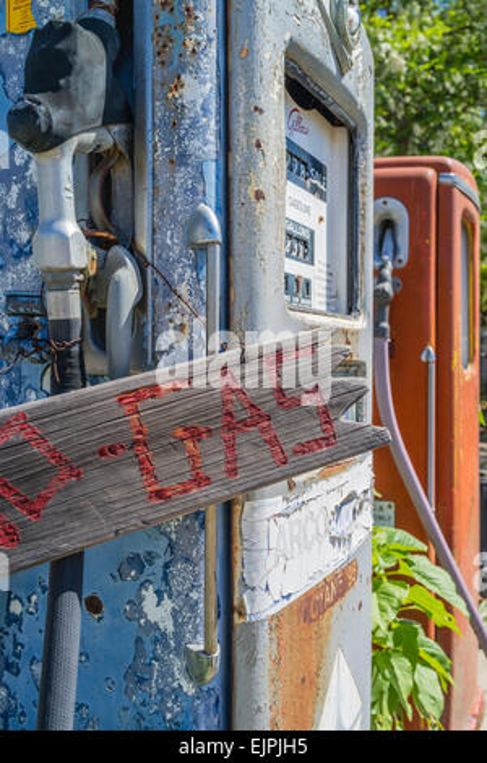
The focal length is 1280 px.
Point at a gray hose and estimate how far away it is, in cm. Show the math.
Position in the image: (64, 569)
Opposite edges: (57, 728), (77, 293)
Size in pixels = sqrt((77 - 57)**2 + (728 - 293)**2) = 435 px
Actual size ~ 58.7 cm
Depth = focal length * actual size / size in pixels = 1280 * 58.7 / 435 = 172.7 cm
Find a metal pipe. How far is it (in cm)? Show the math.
Position in the image: (213, 289)
Opposite edges: (203, 685), (206, 208)
Size in pixels = sqrt((206 - 203)**2 + (685 - 208)**2) = 477 px
Actual size ~ 70.7 cm
Depth = focal length * actual size / size in pixels = 1280 * 70.7 / 477 = 189.7 cm
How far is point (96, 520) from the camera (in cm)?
171.9
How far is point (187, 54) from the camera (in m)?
1.910
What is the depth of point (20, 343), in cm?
194.0
